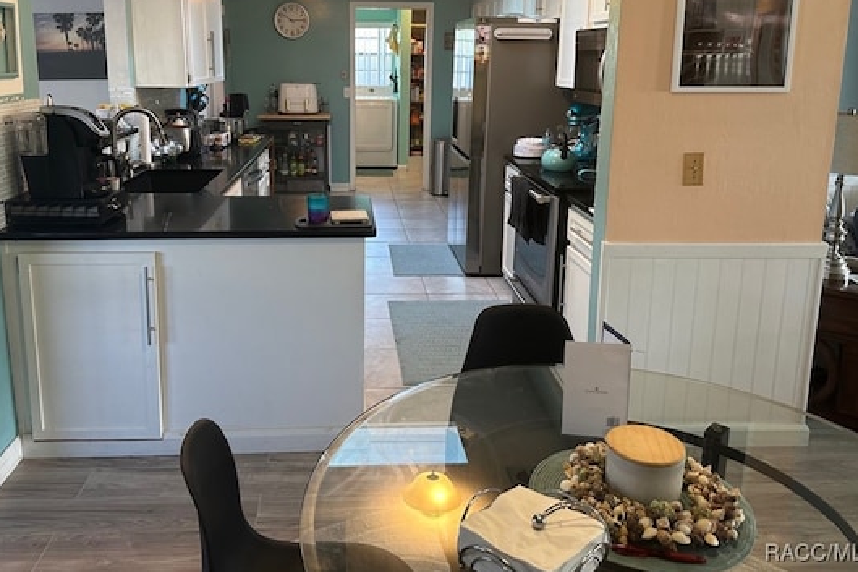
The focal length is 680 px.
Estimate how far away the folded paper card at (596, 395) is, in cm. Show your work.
Endpoints: (596, 341), (596, 437)
True size ≈ 22.6 cm
Size in the image = 437 - 341 = 96 px
Distance from the camera = focal length · true size / size in the image = 680 · 22.6 / 96 = 160.1 cm
